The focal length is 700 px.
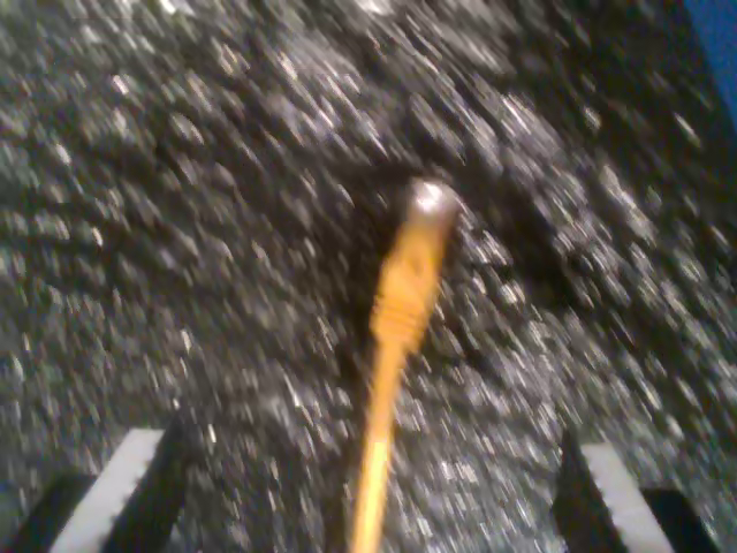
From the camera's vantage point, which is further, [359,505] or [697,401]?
[697,401]

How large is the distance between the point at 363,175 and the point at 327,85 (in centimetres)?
2.3

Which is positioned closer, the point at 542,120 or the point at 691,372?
the point at 542,120

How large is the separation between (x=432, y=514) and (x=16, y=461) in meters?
0.11

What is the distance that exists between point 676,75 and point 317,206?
0.320 feet

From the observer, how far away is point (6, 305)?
166 mm

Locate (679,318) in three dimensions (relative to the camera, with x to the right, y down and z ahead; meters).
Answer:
(0.085, 0.012, 0.198)

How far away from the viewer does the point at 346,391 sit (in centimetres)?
18.6

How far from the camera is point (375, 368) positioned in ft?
0.57

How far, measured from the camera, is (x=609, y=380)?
7.85 inches

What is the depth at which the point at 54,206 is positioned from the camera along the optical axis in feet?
0.53

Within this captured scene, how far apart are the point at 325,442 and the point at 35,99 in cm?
10.9

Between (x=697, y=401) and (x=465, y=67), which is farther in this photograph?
(x=697, y=401)

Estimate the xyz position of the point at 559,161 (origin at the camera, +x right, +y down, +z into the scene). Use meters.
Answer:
(0.046, -0.029, 0.179)

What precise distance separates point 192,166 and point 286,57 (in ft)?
0.11

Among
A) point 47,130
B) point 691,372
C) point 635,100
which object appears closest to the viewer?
point 47,130

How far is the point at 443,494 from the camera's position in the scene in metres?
0.20

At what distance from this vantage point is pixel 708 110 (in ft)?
0.60

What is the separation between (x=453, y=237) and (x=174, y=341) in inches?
2.93

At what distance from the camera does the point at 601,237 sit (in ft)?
0.61

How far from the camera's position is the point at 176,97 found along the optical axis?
0.16m

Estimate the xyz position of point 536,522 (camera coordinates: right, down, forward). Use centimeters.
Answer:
(4.7, 7.3, 20.9)

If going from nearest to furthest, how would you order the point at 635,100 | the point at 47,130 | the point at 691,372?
the point at 47,130 < the point at 635,100 < the point at 691,372
